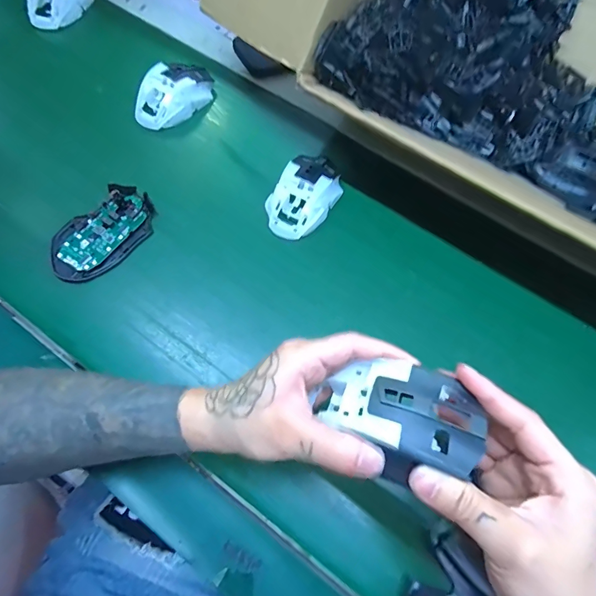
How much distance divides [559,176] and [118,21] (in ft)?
2.557

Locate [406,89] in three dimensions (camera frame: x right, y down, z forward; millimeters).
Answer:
(109, -211, 387)

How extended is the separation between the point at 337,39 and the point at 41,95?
109.1 cm

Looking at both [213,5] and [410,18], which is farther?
[213,5]

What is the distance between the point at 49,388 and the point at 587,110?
58.3 centimetres

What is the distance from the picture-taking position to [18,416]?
0.889ft

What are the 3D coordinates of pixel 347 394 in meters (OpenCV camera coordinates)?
(0.031, 0.061, 0.254)

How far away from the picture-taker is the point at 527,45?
1.344ft

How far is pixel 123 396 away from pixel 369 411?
16.7 cm

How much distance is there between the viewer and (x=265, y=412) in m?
0.243

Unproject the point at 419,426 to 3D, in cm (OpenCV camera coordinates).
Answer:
(6.9, 7.3, 22.7)

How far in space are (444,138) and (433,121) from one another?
2.3 centimetres

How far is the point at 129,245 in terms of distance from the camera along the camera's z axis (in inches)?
16.41

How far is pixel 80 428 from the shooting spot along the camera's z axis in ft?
0.893

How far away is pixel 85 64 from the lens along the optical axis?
1.074 meters

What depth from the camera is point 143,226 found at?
42.2 centimetres

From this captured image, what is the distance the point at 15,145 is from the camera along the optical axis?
3.763 feet

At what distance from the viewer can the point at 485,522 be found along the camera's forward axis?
0.670ft

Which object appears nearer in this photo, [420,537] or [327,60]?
[420,537]

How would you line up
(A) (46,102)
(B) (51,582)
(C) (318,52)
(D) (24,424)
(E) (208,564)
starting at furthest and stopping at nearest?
(A) (46,102)
(B) (51,582)
(C) (318,52)
(E) (208,564)
(D) (24,424)

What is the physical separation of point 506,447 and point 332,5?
15.24 inches

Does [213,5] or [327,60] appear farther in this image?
[213,5]

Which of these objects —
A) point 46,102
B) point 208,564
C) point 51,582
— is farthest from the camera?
point 46,102
